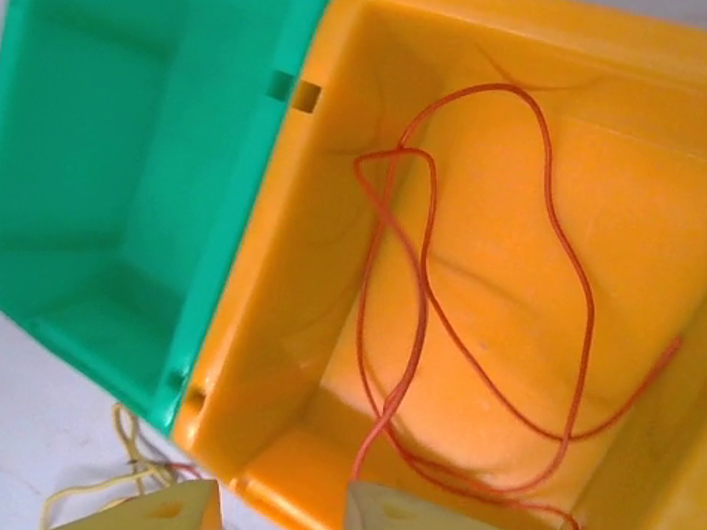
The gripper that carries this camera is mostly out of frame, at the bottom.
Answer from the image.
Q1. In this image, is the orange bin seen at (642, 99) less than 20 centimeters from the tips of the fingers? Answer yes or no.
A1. Yes.

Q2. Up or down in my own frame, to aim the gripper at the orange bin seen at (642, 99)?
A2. Up.

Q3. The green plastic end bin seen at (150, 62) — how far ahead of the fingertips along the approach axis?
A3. Approx. 8 inches.

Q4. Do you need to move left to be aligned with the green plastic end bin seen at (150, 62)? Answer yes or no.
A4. Yes.

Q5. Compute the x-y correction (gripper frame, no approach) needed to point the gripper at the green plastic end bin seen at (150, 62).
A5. Left by 2 inches / up by 2 inches.

